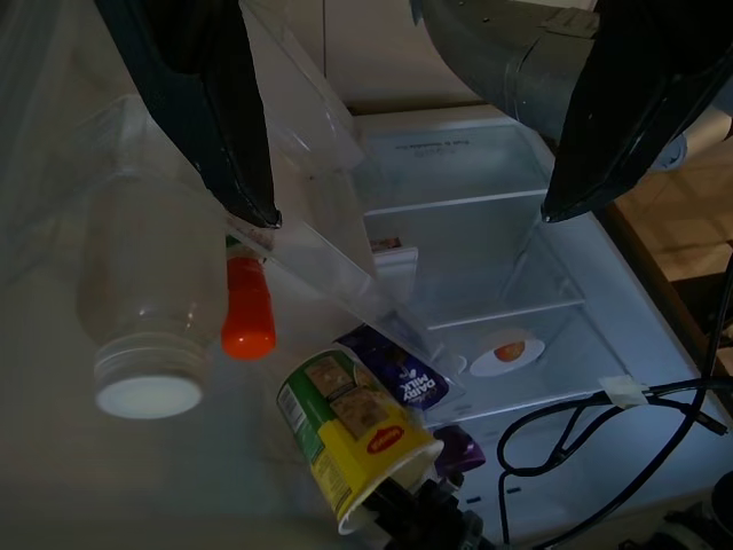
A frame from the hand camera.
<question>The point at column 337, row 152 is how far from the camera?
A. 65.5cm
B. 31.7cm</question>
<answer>A</answer>
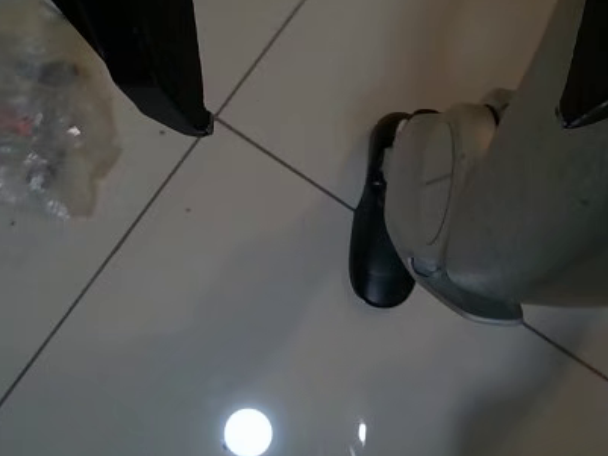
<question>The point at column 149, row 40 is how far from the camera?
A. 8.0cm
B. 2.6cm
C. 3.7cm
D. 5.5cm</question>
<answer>A</answer>
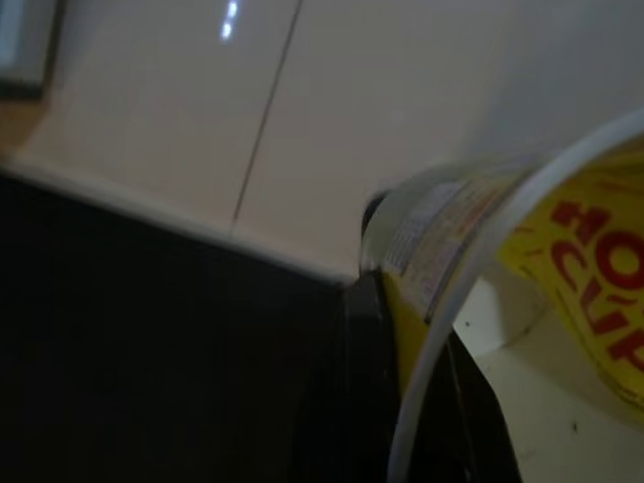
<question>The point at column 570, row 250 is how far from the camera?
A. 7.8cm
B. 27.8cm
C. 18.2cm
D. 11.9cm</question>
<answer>D</answer>
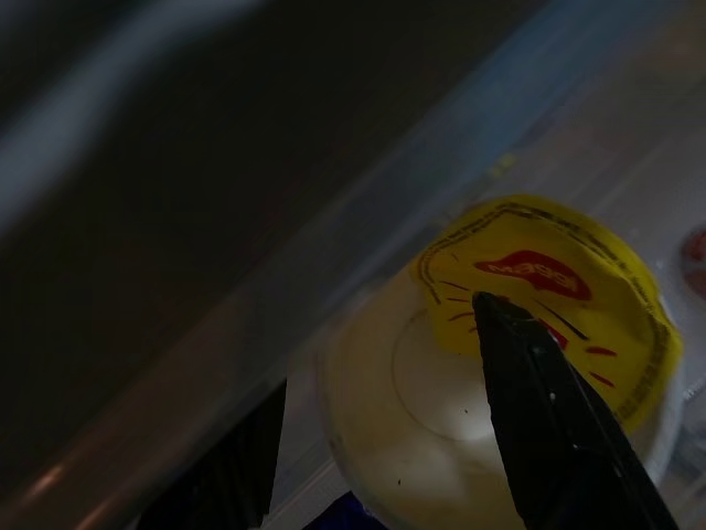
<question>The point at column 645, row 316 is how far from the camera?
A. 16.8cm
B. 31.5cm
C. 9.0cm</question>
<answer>C</answer>
